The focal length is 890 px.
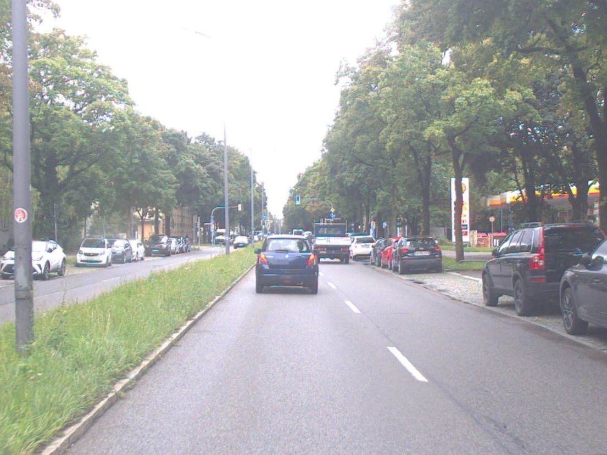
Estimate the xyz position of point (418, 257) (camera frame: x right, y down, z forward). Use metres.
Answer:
(4.69, 1.15, 36.30)

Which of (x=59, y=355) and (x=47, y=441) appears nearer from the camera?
(x=47, y=441)

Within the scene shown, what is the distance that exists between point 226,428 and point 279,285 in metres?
16.1

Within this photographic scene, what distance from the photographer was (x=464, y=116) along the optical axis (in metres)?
34.3

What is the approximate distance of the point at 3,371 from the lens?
6.42 meters

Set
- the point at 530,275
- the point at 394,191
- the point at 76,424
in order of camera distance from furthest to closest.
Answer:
the point at 394,191, the point at 530,275, the point at 76,424

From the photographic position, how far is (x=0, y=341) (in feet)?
30.4

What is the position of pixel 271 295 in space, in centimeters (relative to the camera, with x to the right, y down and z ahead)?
(-83, 166, 2278)

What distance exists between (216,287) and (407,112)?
70.5 feet

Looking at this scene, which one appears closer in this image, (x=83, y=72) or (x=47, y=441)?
(x=47, y=441)

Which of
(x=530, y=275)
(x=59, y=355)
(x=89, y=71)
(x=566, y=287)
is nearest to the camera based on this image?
(x=59, y=355)

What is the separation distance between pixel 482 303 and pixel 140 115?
1265 inches

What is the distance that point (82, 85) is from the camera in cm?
4791

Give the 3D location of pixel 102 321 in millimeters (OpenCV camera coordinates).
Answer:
(-2498, 1124, 11054)

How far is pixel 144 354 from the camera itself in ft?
32.9

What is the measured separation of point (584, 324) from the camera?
46.4 ft

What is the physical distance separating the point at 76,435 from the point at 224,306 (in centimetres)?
1264

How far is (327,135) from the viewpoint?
61.3 metres

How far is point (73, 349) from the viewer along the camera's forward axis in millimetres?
8427

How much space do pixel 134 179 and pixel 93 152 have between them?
2772 centimetres

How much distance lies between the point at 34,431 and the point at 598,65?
21.6 metres

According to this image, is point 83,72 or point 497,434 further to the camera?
point 83,72

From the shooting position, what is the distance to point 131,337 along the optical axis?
403 inches
